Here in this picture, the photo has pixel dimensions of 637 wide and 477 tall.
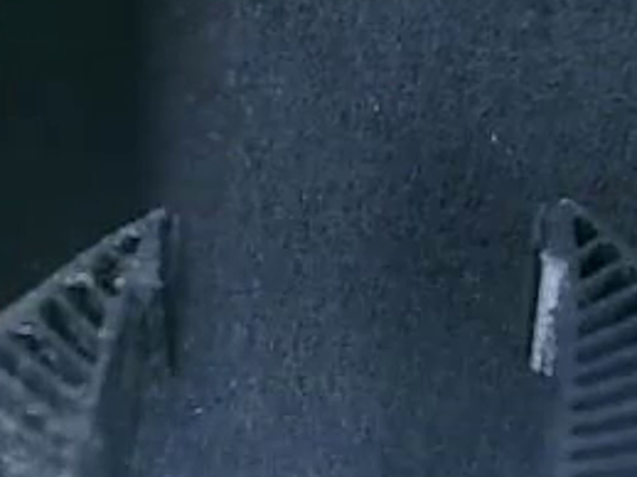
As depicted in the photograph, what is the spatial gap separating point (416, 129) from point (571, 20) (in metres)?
0.03

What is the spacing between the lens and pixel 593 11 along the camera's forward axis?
0.17m

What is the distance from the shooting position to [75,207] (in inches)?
6.85

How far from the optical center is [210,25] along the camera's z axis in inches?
6.93

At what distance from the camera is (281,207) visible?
0.17 metres

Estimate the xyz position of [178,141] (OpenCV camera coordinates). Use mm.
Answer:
(-22, -15, 174)

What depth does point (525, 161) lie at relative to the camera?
172mm

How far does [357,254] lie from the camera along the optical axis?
172 millimetres

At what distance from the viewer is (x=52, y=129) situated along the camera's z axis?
0.17m

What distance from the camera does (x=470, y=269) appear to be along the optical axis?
171mm

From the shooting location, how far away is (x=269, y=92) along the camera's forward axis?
0.573ft

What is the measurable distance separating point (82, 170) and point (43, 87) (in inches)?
0.60

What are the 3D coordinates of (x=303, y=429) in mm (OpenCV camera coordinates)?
(-2, 28, 170)

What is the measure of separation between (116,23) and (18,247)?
0.127 ft

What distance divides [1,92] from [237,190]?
0.04 meters

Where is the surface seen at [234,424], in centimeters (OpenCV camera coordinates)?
(-1.2, 2.7, 17.0)

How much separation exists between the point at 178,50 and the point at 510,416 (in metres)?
0.08
